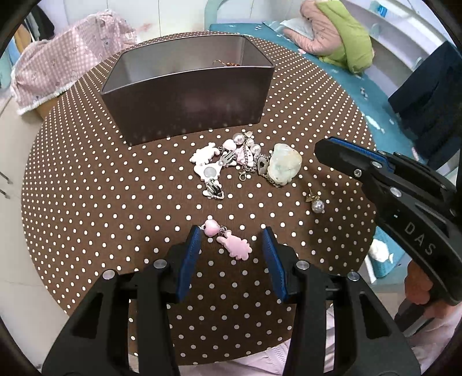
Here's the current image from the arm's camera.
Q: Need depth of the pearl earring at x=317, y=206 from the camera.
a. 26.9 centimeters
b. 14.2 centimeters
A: b. 14.2 centimeters
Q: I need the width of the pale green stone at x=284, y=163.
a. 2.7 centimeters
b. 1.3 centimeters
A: a. 2.7 centimeters
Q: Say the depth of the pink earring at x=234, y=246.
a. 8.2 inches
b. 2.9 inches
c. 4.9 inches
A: c. 4.9 inches
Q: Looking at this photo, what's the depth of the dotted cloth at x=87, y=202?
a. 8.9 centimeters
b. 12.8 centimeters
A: b. 12.8 centimeters
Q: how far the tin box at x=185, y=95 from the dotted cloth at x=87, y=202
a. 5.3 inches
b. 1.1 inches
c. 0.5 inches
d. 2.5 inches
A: a. 5.3 inches
